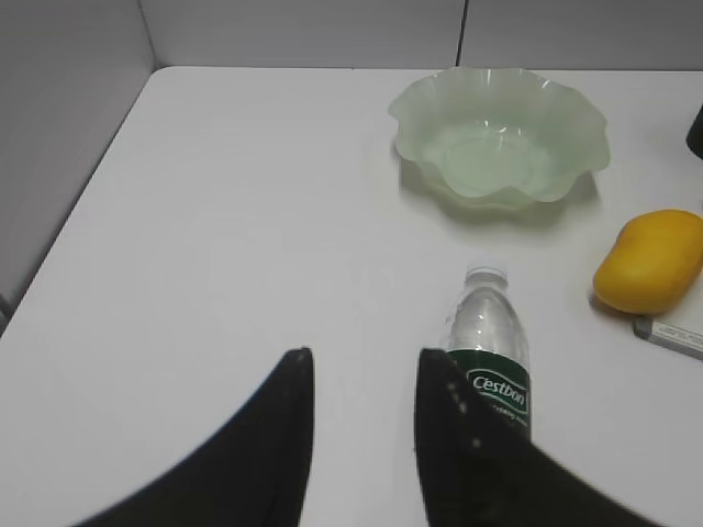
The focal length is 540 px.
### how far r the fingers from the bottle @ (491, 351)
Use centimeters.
25.1 centimeters

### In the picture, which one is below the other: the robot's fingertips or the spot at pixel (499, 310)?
the robot's fingertips

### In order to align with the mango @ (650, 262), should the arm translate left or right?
right

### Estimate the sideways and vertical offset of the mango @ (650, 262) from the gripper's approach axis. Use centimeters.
21.7 centimeters right / 8.2 centimeters down

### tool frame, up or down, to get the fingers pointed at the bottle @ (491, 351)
down

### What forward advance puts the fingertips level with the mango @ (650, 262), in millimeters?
274 millimeters

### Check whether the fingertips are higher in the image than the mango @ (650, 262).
no

